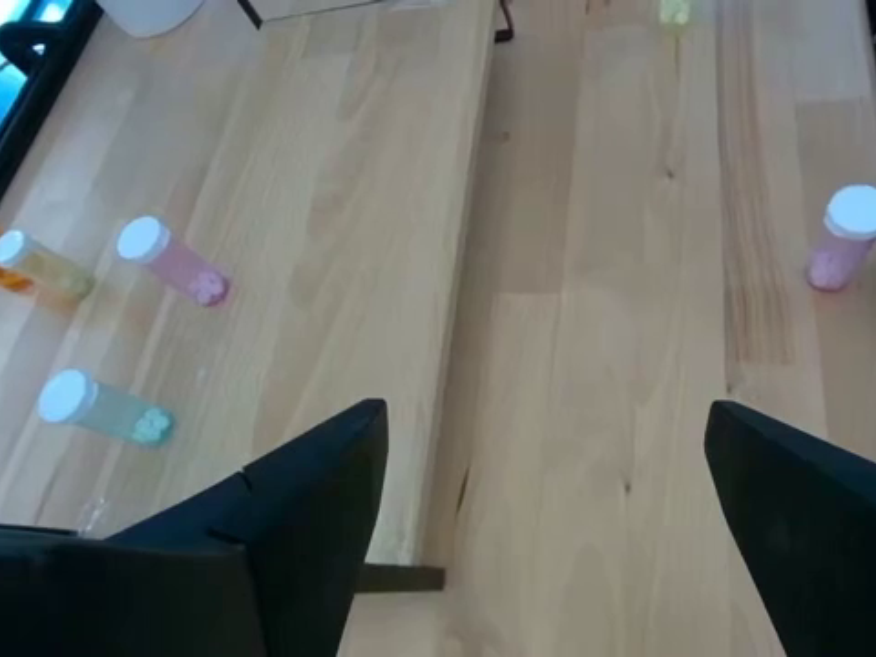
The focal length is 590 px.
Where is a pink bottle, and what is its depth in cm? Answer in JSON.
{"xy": [146, 245], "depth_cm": 31.2}
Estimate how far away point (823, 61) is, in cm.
38.7
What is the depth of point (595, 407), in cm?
32.6
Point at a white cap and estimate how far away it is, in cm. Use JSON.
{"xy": [860, 210], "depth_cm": 27.2}
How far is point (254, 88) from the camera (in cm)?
44.0
